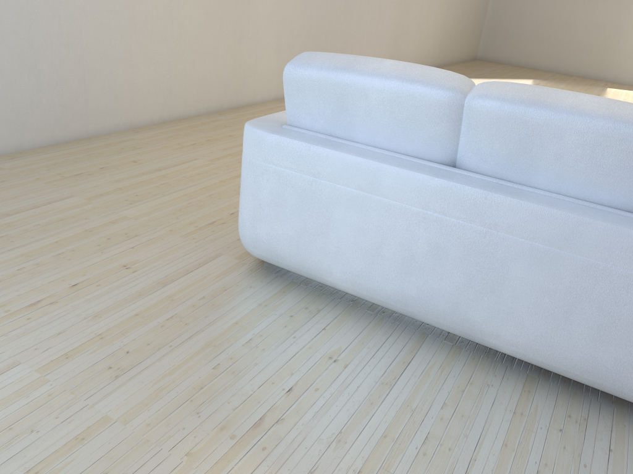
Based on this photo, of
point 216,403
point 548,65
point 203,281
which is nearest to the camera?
point 216,403

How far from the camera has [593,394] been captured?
1.71 m

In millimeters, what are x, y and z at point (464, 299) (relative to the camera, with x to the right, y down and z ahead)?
(468, 198, 1731)

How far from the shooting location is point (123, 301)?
187 cm

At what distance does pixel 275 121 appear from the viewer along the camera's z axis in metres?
2.05

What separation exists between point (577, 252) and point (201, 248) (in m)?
1.43

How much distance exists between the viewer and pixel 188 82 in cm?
414

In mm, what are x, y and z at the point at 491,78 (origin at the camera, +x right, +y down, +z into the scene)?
(2790, -2535, 8729)

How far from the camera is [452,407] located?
1576 mm

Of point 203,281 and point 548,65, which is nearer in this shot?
point 203,281

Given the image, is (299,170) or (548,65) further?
(548,65)

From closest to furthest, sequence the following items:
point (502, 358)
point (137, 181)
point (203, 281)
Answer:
point (502, 358) → point (203, 281) → point (137, 181)

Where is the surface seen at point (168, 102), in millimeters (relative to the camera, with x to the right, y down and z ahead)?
(-1085, -990, 4017)

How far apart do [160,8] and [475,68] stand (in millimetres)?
7365

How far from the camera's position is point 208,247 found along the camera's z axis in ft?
7.58

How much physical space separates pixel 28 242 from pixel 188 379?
3.47 feet

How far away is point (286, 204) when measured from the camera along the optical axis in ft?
6.43

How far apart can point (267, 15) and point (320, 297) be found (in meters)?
3.48

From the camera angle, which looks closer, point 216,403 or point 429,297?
point 216,403

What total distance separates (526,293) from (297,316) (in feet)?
2.47

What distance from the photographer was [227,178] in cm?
311

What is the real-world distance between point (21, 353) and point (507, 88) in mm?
1601

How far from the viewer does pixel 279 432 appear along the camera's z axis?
1416 millimetres
